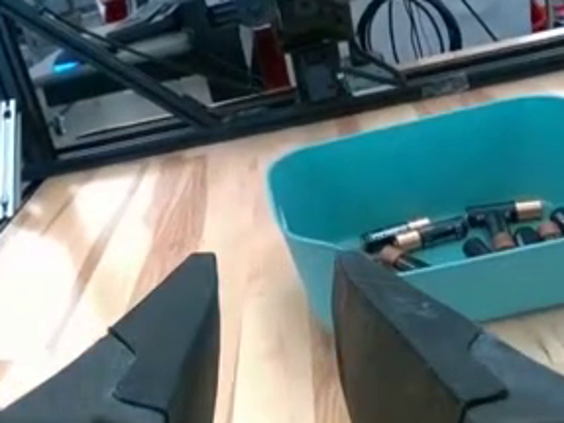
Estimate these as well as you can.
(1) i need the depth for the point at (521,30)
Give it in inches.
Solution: 97
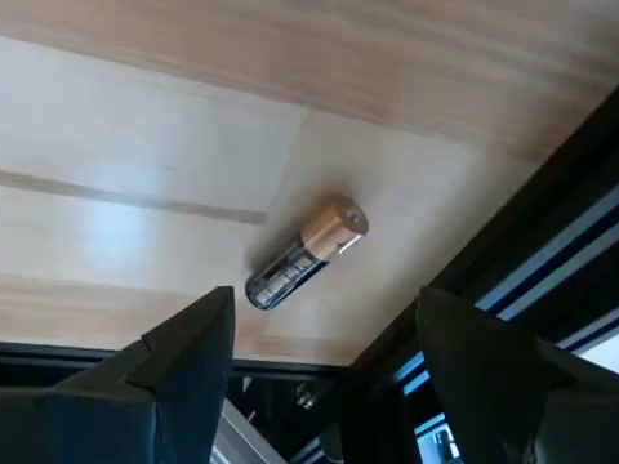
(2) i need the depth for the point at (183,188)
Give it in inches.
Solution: 5
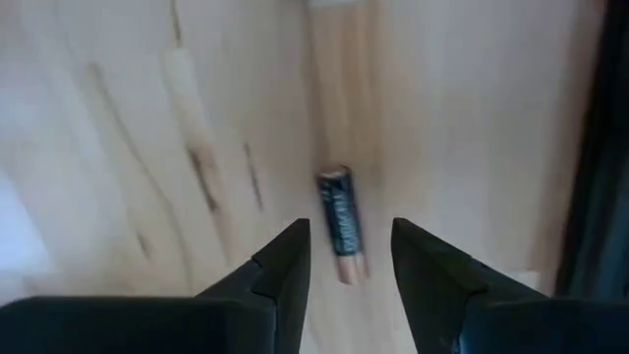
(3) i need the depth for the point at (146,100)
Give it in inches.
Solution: 5
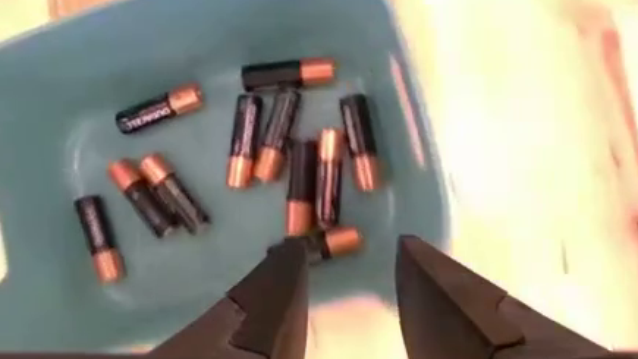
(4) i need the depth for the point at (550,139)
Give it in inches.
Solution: 10
